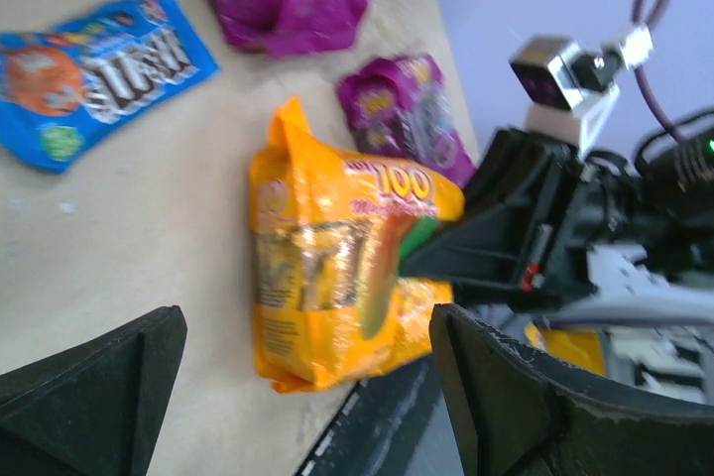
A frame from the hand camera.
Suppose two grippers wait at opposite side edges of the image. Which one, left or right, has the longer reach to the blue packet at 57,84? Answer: right
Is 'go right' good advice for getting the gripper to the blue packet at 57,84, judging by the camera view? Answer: no
